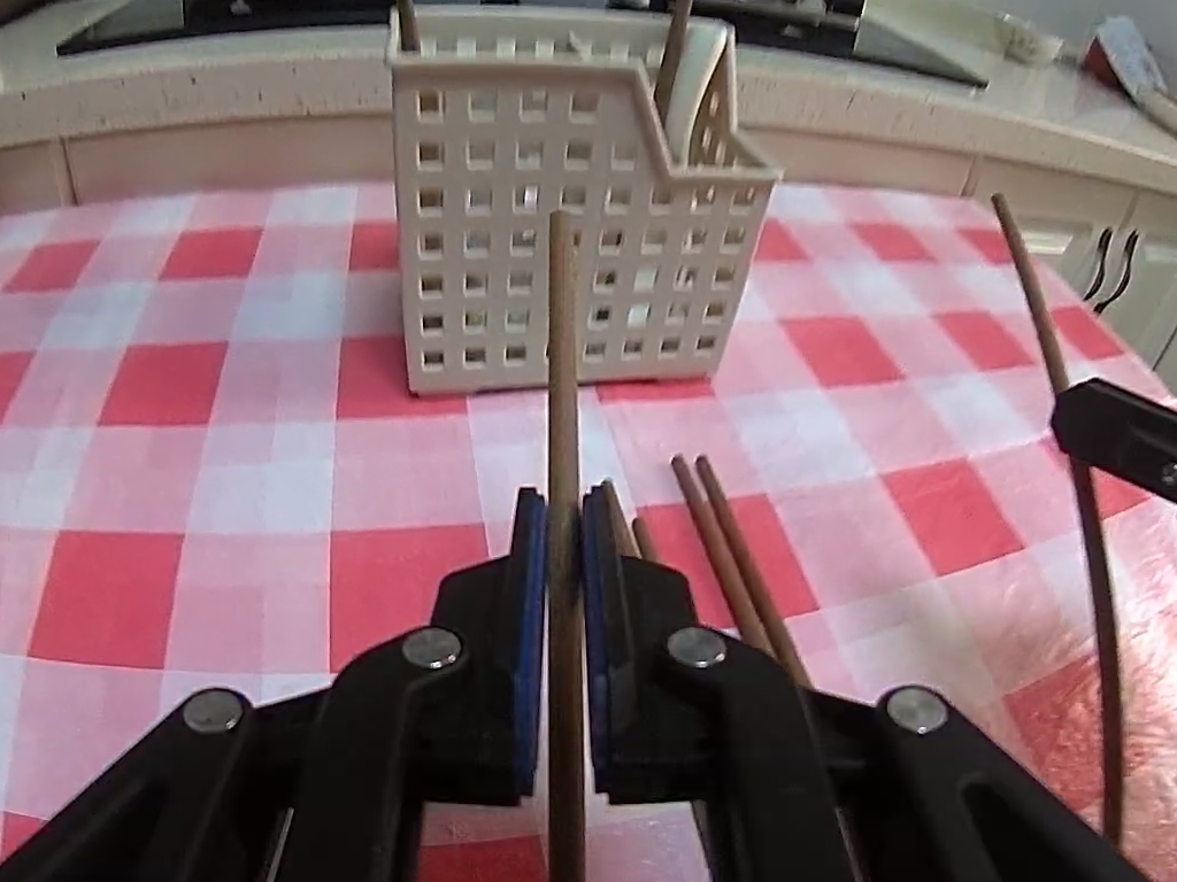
> Before the grasp: does the white slotted utensil basket at x=525, y=113 fit within a 0.3 m grip aperture? (Y/N)
Y
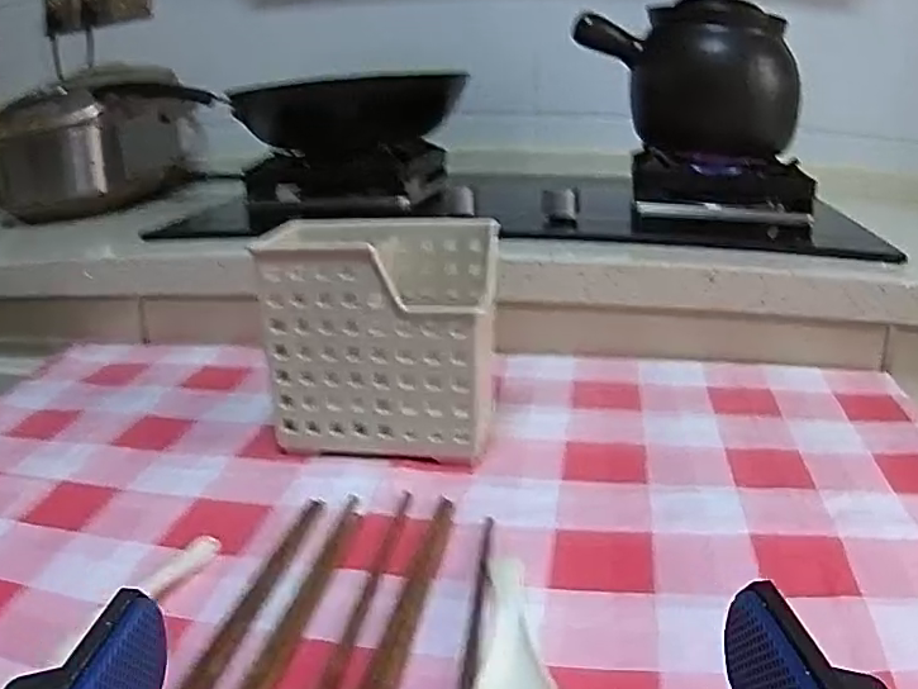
> Before the grasp: does the white basket at x=375, y=313 fit within a 0.3 m grip aperture? (Y/N)
Y
